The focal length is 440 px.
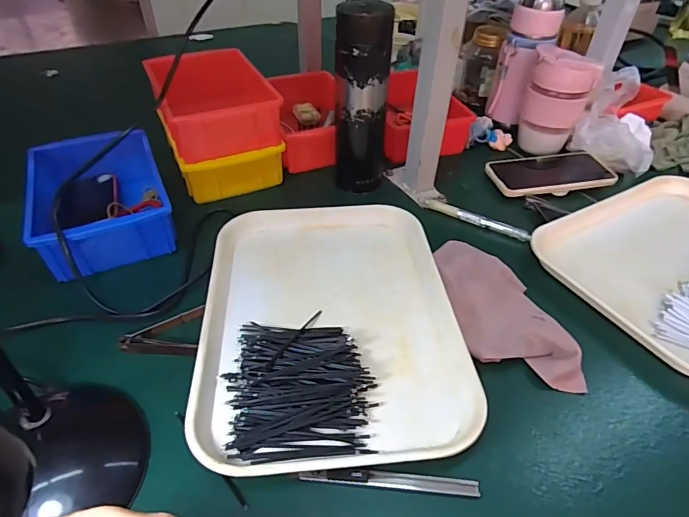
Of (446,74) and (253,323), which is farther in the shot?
(446,74)

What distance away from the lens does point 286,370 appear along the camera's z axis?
366mm

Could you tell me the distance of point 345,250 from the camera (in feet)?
1.58

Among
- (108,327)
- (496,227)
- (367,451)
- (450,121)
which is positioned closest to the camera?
(367,451)

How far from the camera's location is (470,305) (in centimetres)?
43.3

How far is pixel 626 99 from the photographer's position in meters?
0.64

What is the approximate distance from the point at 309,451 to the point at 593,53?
2.180ft

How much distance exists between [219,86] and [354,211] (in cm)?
23.0

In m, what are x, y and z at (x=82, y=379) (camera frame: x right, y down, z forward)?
(-0.213, 0.098, 0.359)

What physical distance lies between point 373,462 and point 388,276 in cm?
19.4

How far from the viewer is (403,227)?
498mm

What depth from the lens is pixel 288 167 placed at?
24.28 inches

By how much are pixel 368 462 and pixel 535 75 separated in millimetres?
561

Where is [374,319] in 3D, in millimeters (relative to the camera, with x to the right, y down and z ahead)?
(28, 58, 424)

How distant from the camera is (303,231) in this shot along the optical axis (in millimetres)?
498

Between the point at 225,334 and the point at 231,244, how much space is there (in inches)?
4.51

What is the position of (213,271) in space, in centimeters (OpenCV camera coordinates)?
(-13.3, 1.3, 44.9)

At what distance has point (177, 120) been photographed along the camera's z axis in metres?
0.47

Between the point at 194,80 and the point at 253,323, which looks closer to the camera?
the point at 253,323

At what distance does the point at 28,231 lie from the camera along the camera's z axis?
42.4 cm

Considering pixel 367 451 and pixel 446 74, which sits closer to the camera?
pixel 367 451

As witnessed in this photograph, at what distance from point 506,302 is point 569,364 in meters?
0.08

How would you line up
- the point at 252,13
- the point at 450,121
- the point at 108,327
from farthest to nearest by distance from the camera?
the point at 252,13, the point at 450,121, the point at 108,327
